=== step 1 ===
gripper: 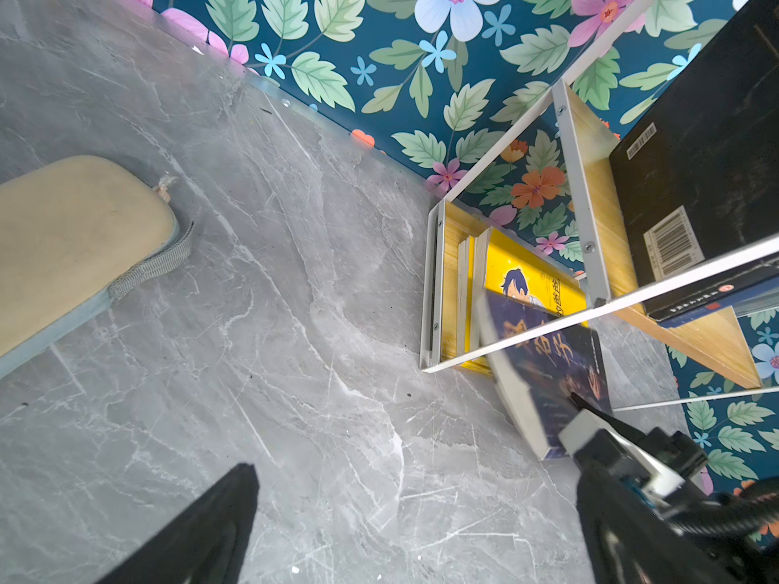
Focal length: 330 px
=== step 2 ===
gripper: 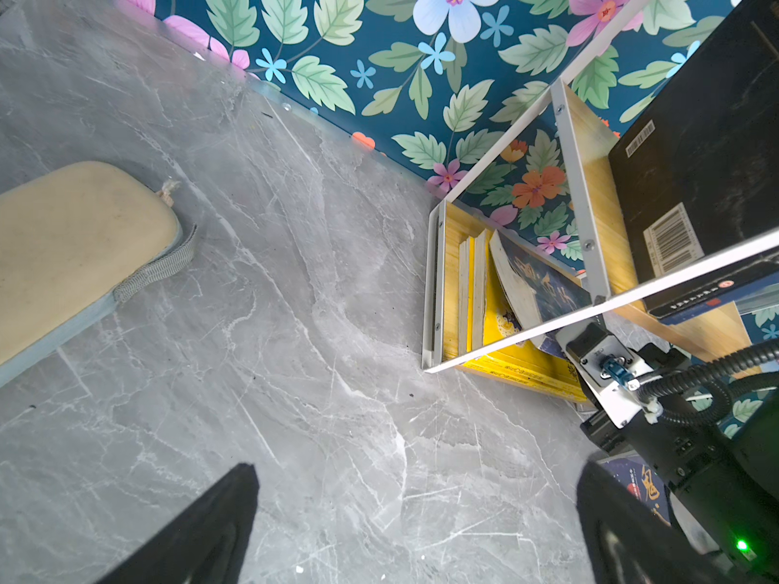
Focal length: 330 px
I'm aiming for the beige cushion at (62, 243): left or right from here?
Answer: Left
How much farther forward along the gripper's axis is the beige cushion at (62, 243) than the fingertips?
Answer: 12.2 cm
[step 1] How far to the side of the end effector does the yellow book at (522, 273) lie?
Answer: 12.8 cm right
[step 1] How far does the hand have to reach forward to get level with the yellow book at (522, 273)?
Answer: 29.8 cm
